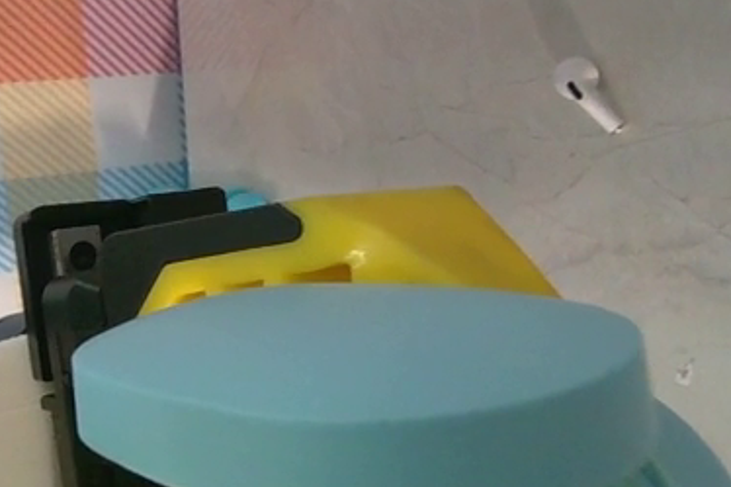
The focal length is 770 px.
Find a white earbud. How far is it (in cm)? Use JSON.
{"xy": [577, 79], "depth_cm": 27.4}
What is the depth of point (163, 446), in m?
0.063
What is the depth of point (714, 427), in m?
0.255
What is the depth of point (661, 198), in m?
0.262
